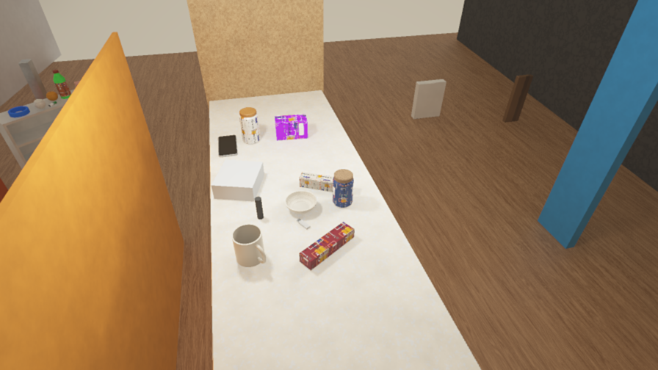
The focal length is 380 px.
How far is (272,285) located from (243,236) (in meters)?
0.173

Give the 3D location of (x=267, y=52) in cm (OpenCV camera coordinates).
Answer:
(-29.4, -63.5, 184.1)

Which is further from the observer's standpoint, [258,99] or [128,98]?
[258,99]

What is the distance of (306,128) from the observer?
1.603 metres

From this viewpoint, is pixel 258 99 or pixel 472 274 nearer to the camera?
pixel 258 99

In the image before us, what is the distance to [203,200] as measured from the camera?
108.51 inches

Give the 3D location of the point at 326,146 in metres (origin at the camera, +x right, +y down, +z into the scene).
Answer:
(-0.011, -0.159, 1.583)

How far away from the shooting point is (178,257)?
219.2cm

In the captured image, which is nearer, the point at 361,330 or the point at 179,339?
the point at 361,330

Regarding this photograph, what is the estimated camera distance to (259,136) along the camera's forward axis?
1.598 metres

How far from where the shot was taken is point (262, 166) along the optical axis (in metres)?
1.382

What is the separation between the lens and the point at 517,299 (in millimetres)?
2109

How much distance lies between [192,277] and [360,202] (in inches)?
53.64

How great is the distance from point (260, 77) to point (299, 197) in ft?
2.858

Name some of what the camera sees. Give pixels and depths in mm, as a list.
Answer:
- mug [251, 250]: 1038 mm
- box [326, 245]: 1092 mm
- jar [343, 188]: 1221 mm

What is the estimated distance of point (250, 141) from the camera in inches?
62.06

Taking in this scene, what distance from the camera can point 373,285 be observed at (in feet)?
3.368

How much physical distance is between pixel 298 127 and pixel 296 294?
31.05 inches
